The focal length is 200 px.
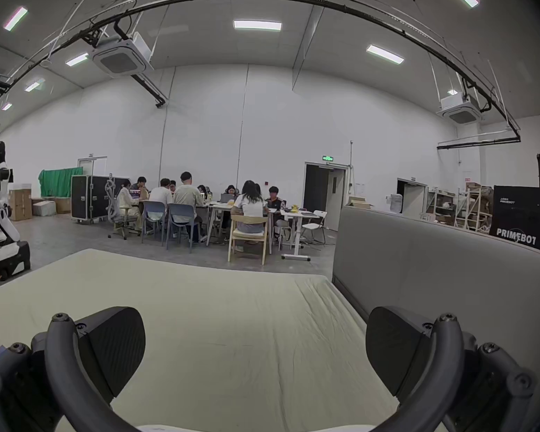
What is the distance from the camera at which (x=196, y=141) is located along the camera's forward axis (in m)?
5.695

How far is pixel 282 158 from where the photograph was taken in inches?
236.45

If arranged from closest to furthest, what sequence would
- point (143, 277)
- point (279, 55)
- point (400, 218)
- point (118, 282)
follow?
point (400, 218)
point (118, 282)
point (143, 277)
point (279, 55)

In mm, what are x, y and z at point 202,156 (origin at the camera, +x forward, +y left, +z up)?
(5766, 2089, 1848)

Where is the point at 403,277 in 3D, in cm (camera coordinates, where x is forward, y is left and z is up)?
(61.6, -50.0, -22.4)

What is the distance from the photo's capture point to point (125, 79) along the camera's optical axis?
16.585 ft

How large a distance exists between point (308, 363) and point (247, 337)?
0.256 meters

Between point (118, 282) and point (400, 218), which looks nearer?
point (400, 218)

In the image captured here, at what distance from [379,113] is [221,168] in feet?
19.995

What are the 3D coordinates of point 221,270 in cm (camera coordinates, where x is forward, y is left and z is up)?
(132.2, 33.3, -38.4)

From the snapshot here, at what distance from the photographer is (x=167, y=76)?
5.270 metres

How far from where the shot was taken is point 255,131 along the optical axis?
5.829 meters

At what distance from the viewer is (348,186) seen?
6.310 metres

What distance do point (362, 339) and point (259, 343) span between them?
427mm

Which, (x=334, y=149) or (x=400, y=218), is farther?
(x=334, y=149)

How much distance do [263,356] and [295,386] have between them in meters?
0.166

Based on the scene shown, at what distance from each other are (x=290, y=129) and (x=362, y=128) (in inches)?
105.14

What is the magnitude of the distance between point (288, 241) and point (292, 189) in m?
2.254

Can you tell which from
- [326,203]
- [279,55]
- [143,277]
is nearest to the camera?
[143,277]

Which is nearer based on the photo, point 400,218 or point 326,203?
point 400,218

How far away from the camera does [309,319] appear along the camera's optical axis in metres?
0.823

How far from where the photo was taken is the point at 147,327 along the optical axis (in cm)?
60.1

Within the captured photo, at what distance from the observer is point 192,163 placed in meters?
5.761
